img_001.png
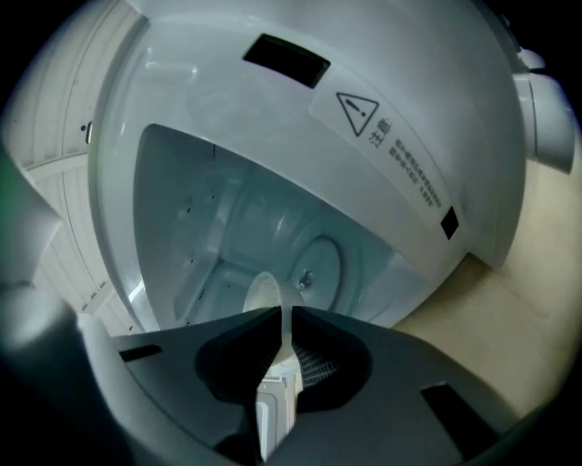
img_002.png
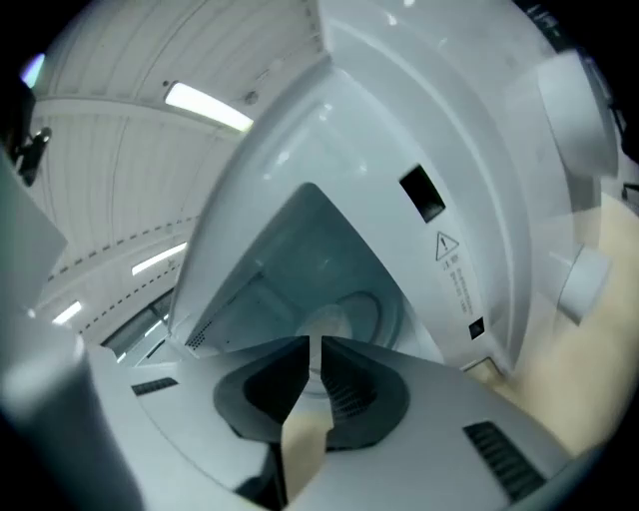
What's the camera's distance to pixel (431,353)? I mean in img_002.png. About 111 mm from the camera.
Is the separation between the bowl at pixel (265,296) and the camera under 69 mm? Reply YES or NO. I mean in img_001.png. NO.
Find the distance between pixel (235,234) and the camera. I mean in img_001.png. Its depth is about 321 mm.
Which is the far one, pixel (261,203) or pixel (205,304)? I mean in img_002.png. I'd go with pixel (205,304).
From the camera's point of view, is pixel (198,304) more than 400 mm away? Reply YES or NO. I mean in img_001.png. NO.
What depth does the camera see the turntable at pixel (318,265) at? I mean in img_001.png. Somewhere near 229 mm.
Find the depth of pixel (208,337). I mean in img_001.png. About 51 mm.
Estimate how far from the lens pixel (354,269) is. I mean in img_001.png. Around 150 mm.
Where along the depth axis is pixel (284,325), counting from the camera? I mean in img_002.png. Looks like 368 mm.
